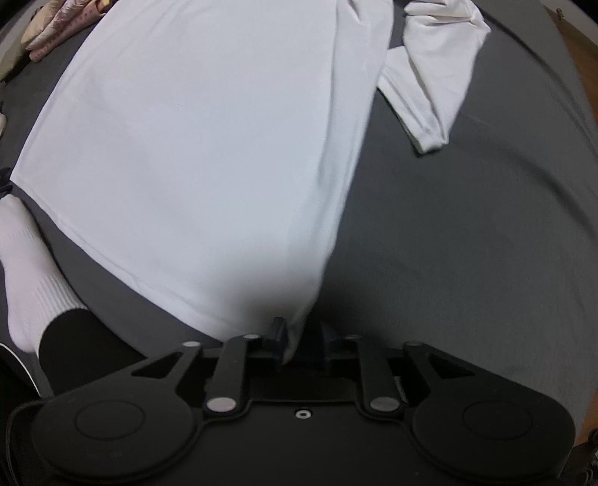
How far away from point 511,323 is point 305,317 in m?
0.14

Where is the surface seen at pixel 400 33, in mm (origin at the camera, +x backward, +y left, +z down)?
(-162, -78, -186)

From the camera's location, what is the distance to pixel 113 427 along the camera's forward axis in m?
0.04

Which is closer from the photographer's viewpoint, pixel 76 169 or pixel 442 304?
pixel 442 304

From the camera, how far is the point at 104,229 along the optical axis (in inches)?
6.79

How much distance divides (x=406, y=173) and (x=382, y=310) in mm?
84

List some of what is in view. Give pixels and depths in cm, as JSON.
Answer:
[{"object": "shirt", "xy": [194, 150], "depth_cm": 16.6}, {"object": "bed", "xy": [467, 243], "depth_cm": 15.0}]

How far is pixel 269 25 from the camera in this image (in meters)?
0.17

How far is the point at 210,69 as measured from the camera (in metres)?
0.17

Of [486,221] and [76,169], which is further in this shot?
[76,169]

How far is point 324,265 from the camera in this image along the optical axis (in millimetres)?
157

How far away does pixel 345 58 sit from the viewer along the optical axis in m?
0.16

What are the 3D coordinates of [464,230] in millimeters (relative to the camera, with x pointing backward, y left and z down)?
(-151, -98, -17)

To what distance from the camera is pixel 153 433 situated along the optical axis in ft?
0.14

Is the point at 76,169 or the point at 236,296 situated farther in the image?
the point at 76,169

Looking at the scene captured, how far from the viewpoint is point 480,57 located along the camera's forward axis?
15.9 cm

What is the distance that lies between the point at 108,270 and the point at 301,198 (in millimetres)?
153

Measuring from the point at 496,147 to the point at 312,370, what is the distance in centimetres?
19.3
